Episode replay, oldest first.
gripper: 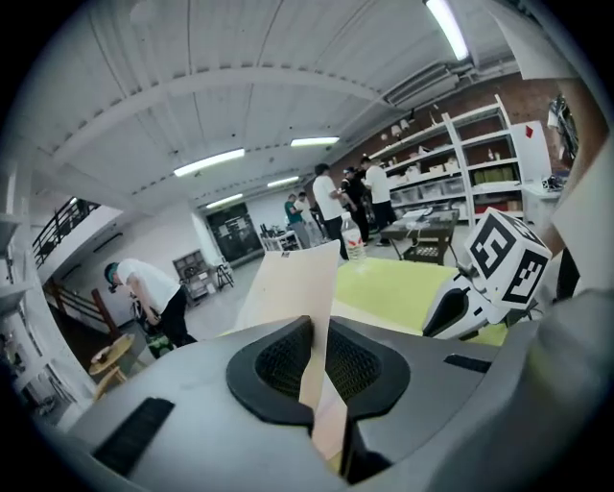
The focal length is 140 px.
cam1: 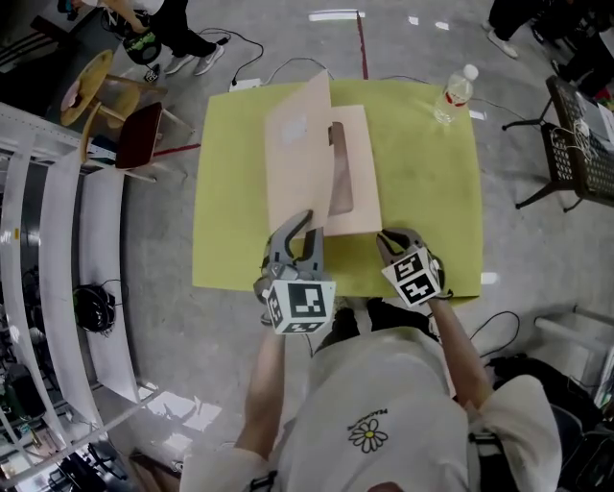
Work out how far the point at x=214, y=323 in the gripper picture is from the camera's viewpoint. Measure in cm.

209

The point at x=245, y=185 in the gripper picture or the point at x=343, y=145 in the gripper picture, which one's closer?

point at x=343, y=145 in the gripper picture

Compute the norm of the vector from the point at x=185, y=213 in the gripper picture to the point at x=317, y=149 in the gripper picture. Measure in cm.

436

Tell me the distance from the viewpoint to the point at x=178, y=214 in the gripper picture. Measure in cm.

319

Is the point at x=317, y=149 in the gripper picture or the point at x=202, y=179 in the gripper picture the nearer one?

point at x=202, y=179 in the gripper picture

